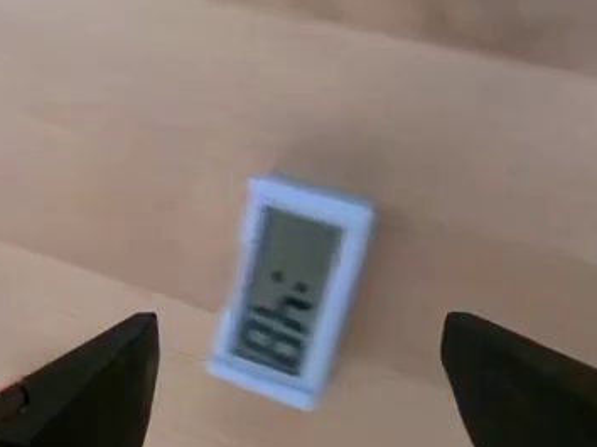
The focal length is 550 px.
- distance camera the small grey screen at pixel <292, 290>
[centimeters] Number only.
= 16.0
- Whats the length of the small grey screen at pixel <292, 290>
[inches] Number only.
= 2.5
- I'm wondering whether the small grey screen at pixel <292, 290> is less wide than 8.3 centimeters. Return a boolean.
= True
